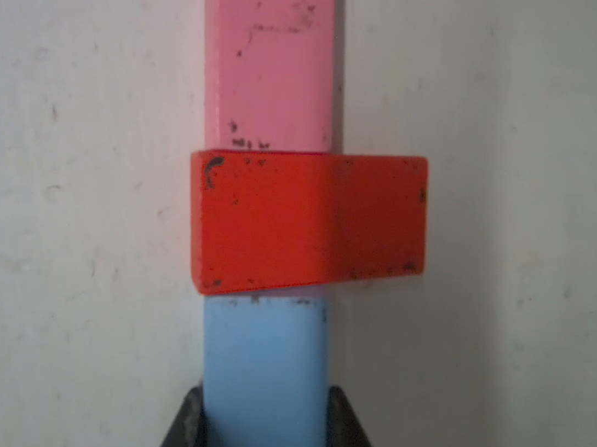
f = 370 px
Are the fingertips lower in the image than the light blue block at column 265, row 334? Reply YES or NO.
YES
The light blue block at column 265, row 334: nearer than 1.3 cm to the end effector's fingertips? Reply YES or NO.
NO
